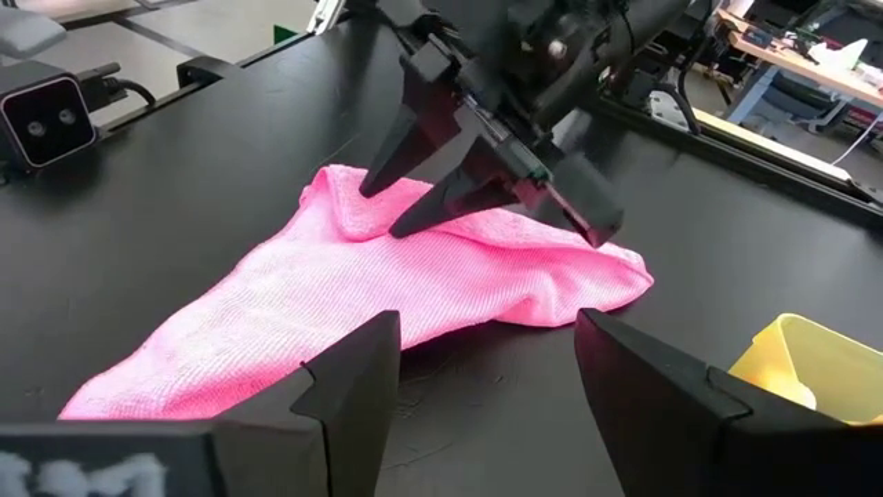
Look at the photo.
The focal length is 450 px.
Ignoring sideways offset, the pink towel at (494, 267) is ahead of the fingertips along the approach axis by 5.7 in.
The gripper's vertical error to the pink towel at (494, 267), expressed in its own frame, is 1.7 in down.
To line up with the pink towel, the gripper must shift right.
